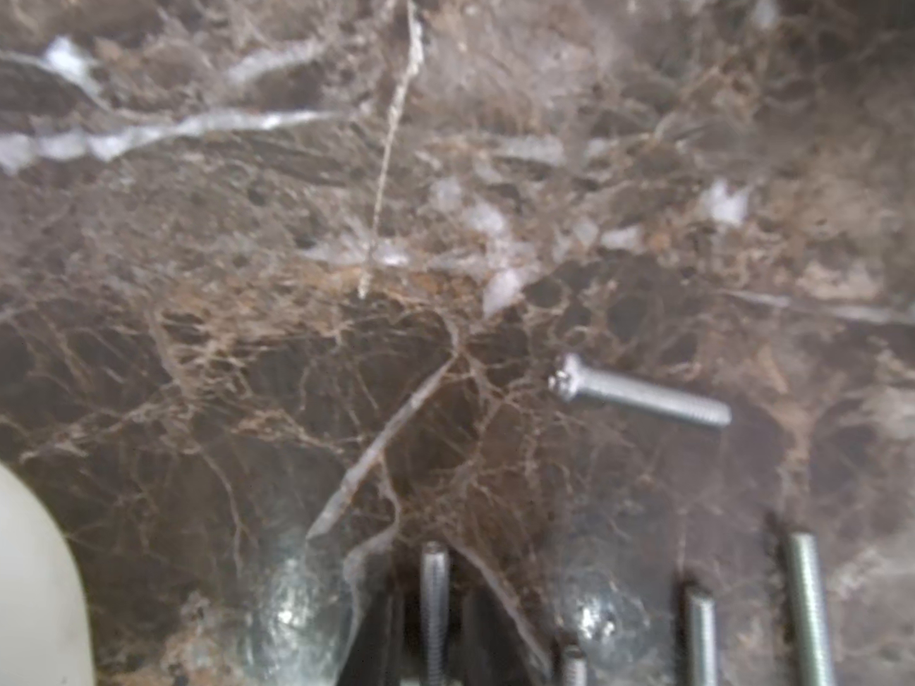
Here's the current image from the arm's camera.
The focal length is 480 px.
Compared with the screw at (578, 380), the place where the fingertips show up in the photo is lower.
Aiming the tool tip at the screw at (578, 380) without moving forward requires 3 cm to the right and 4 cm up.
